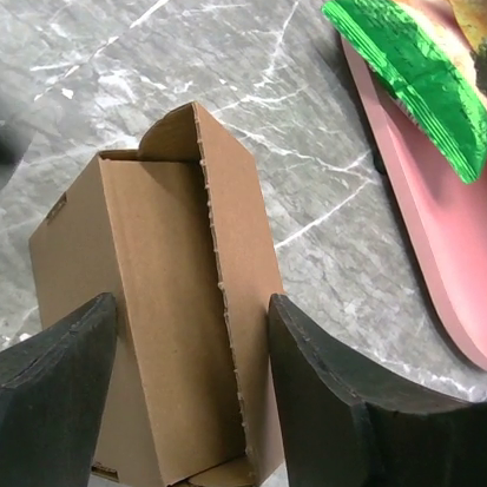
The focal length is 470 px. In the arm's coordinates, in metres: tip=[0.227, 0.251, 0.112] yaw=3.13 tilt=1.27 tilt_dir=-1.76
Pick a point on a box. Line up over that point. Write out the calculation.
Box: pixel (159, 226)
Spot straight below the gripper: (190, 306)
Gap right in the picture ≈ -0.010 m
Gap up in the picture ≈ 0.027 m
Picture right, in the arm's axes = (cos(yaw), sin(yaw)) = (cos(3.13), sin(3.13)) = (-1.000, 0.012)
Picture up, in the arm's axes = (-sin(yaw), cos(yaw)) = (-0.012, -1.000)
Move = gap right × picture right + gap up × picture up = -0.010 × (-1.000, 0.012) + 0.027 × (-0.012, -1.000) = (0.010, -0.027) m
New position = tip + move = (0.227, 0.251) + (0.010, -0.027) = (0.237, 0.224) m
Distance to move = √(0.010² + (-0.027)²) = 0.029 m
Lined up before the move (within 0.02 m)? 0.029 ≥ 0.02, so no
